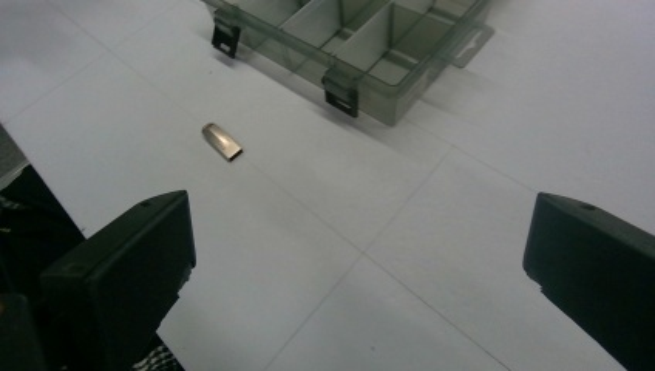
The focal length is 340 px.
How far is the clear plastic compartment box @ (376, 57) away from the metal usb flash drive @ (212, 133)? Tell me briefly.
Around 13.5 cm.

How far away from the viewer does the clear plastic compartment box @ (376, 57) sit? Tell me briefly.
25.3 cm.

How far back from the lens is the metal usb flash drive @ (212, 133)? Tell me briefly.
I'd say 24.6 cm.

